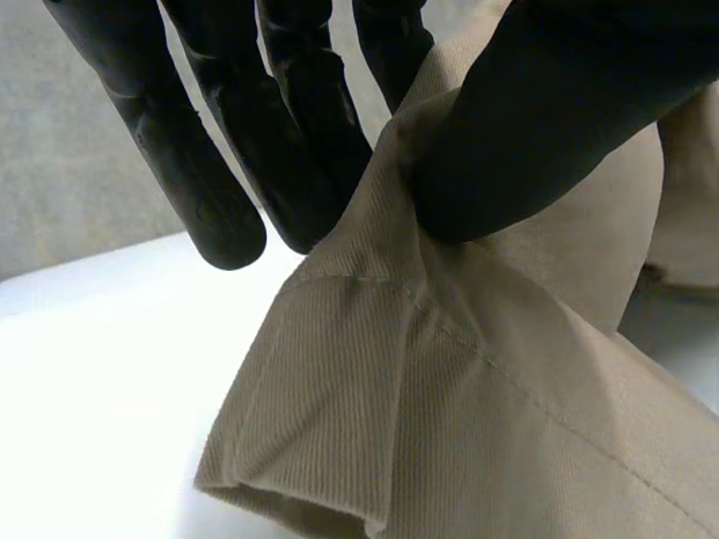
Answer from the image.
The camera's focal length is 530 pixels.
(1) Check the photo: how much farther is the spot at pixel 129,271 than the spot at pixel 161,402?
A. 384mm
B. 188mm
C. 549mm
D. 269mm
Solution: D
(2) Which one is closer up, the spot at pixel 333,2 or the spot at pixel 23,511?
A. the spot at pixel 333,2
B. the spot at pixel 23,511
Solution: B
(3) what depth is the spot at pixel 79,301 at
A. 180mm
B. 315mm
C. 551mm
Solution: C
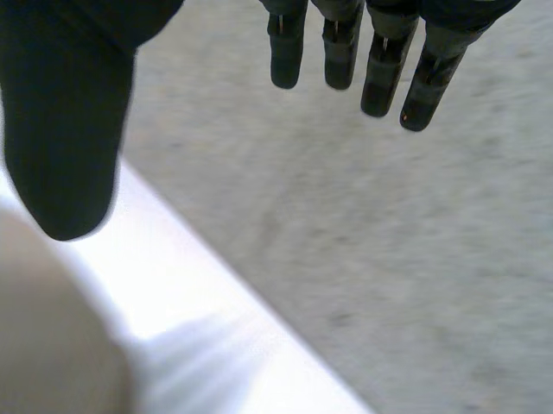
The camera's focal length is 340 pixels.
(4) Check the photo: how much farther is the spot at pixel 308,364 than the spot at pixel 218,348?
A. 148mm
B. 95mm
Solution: B
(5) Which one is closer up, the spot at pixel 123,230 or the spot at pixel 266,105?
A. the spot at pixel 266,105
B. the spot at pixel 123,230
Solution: B
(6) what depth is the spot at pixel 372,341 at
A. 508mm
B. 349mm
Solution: A
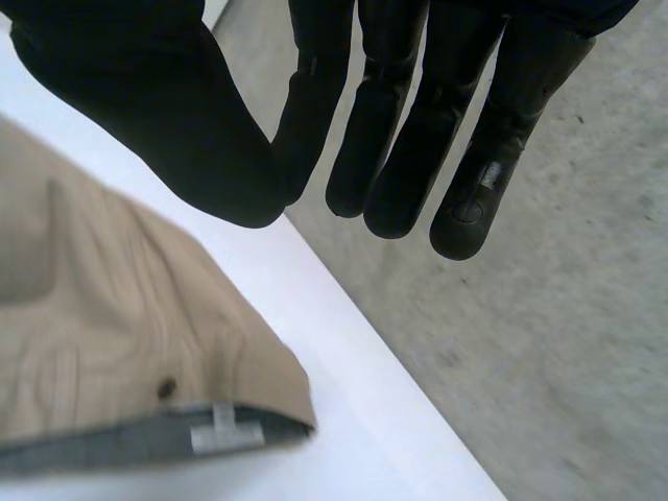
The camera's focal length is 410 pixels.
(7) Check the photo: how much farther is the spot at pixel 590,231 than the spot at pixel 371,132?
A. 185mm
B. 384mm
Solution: B
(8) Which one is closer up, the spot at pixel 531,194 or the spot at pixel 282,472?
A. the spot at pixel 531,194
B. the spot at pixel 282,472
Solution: B
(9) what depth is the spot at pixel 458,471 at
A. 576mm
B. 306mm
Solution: A
